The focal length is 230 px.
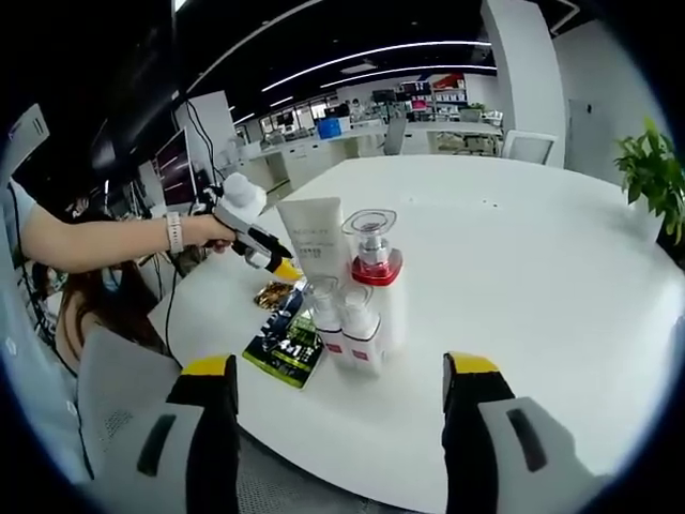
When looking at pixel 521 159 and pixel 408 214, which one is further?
pixel 521 159

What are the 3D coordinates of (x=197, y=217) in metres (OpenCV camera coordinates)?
(-0.216, -0.057, 0.286)

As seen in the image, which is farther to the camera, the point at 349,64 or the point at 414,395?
the point at 349,64

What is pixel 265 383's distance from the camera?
0.24 metres

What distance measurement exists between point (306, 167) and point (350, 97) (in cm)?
350.2

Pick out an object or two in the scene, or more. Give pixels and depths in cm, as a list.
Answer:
- green sachet (284, 342): 28.5 cm
- white tube (313, 241): 18.4 cm
- red-collared pump bottle (371, 268): 17.4 cm

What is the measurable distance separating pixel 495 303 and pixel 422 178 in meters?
0.55

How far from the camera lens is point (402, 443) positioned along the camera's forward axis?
0.15 metres

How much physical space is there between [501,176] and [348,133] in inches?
93.71

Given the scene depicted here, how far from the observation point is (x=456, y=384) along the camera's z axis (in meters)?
0.07

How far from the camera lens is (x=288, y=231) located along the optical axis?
0.628 feet

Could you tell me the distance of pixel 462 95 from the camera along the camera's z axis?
12.094ft

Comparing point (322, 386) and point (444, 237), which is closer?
point (322, 386)

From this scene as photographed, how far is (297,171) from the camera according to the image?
2.93 meters

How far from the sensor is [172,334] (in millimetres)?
337

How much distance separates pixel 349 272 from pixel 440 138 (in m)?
4.25

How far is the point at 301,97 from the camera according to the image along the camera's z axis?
15.208 feet

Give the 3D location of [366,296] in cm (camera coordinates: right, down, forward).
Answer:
(1.9, 3.0, 16.5)
